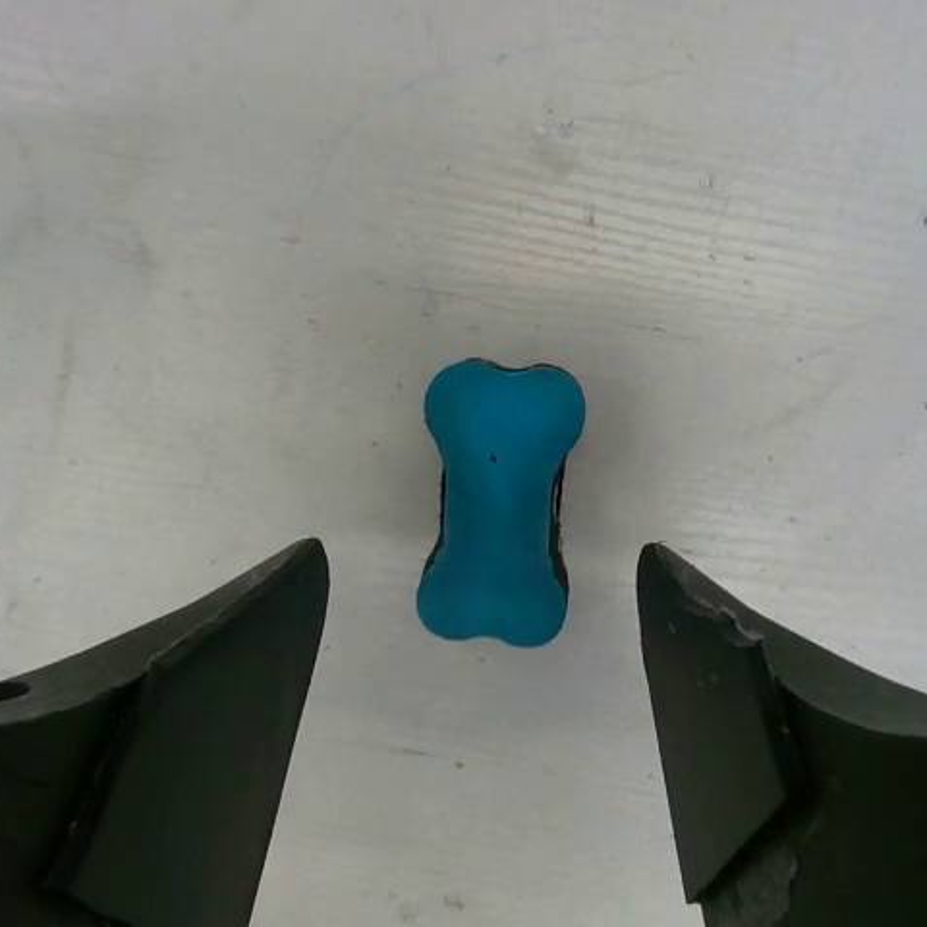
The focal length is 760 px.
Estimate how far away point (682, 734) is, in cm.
11.2
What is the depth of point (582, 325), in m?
0.197
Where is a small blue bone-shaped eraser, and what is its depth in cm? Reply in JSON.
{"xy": [505, 425], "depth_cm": 18.2}
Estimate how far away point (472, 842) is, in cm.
23.1
